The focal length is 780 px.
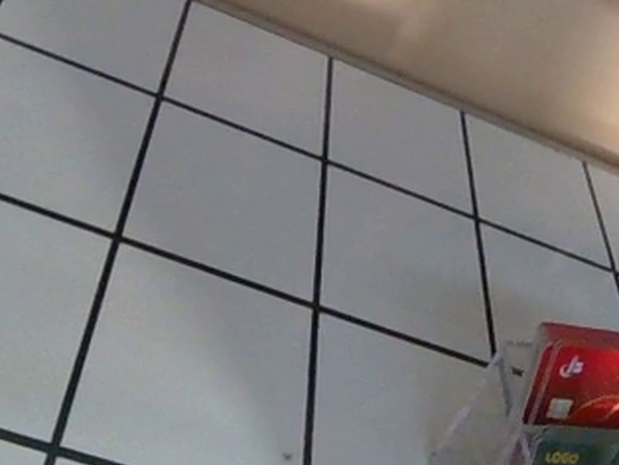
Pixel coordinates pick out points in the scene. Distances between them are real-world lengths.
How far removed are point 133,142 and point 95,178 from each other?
0.033 metres

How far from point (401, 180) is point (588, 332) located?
0.159 meters

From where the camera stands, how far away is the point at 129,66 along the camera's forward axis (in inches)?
16.50

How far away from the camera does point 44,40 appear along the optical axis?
1.316 ft

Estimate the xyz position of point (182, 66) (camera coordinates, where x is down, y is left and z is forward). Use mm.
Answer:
(-96, 73, 439)

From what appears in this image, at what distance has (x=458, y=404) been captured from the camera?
383 millimetres

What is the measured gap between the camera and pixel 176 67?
17.15 inches

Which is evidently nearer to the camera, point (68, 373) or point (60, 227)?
point (68, 373)

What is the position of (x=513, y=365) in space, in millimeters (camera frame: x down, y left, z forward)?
(54, -84, 337)

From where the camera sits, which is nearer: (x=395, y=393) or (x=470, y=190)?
(x=395, y=393)

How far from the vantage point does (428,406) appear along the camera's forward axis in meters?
0.374

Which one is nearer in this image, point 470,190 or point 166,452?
point 166,452

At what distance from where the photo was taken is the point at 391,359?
38.1cm

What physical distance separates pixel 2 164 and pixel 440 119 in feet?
0.950

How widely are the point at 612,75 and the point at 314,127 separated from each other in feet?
0.777

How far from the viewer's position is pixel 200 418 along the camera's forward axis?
318 mm

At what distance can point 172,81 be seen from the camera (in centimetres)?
42.7
